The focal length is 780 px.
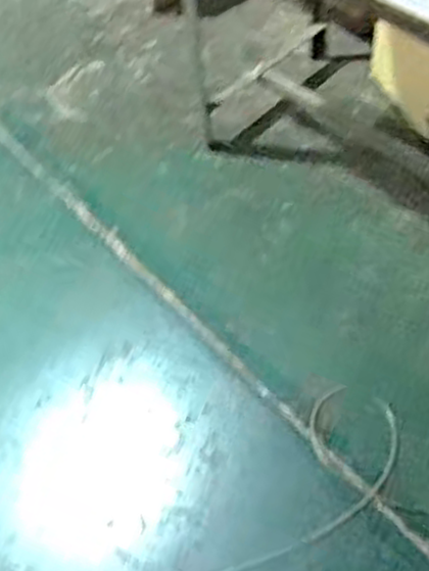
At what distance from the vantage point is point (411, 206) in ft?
6.644

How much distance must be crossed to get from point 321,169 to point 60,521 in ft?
3.828

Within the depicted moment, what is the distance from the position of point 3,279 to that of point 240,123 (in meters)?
0.791

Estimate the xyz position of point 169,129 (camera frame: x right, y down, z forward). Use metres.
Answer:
(-0.136, -0.464, 2.298)

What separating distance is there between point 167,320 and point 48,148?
72.0 centimetres

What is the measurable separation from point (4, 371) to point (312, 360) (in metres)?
0.745

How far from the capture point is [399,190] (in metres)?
2.033

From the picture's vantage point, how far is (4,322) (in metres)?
2.110

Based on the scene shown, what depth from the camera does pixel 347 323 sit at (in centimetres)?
189.6

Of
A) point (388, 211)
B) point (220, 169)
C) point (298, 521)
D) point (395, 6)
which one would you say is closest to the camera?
point (395, 6)

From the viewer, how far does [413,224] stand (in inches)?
79.33

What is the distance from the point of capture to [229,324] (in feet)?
6.267

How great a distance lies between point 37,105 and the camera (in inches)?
95.18

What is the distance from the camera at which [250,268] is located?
1.959m

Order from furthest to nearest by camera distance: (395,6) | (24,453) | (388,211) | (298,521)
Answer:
(388,211) > (24,453) > (298,521) > (395,6)

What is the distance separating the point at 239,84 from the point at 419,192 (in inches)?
24.79

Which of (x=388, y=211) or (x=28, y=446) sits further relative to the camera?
(x=388, y=211)

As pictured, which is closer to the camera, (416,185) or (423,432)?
(423,432)

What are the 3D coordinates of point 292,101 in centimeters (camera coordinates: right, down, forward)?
(23.0, -54.3, 225.9)

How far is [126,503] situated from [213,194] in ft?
3.145

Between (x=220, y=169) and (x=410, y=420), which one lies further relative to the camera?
(x=220, y=169)

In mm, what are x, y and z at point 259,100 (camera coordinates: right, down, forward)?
(133, -546, 2262)

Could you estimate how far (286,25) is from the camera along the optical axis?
2650 millimetres
